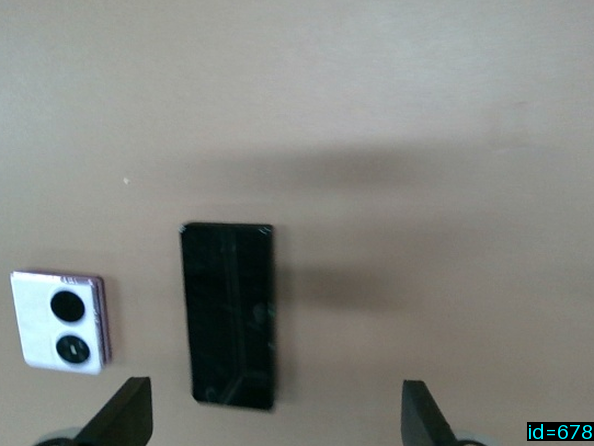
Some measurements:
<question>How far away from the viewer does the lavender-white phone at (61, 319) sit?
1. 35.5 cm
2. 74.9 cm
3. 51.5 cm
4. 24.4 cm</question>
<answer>1</answer>
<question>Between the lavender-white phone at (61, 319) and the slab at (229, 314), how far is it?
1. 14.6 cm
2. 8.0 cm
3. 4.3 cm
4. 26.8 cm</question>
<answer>1</answer>
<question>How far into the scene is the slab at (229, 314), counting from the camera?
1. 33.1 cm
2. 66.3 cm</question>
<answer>1</answer>
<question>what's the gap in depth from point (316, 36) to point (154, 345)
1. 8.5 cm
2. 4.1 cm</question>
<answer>1</answer>
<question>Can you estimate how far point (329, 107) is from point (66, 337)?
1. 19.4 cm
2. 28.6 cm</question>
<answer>2</answer>
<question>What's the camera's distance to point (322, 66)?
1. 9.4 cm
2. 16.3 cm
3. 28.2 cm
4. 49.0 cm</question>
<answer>3</answer>
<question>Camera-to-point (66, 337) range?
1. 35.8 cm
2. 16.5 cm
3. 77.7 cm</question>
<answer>1</answer>
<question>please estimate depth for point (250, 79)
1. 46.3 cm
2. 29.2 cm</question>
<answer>2</answer>
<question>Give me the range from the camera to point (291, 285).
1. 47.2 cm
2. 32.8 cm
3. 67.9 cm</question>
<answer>2</answer>
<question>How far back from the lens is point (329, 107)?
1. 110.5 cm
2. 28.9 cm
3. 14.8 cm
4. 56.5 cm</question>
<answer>2</answer>
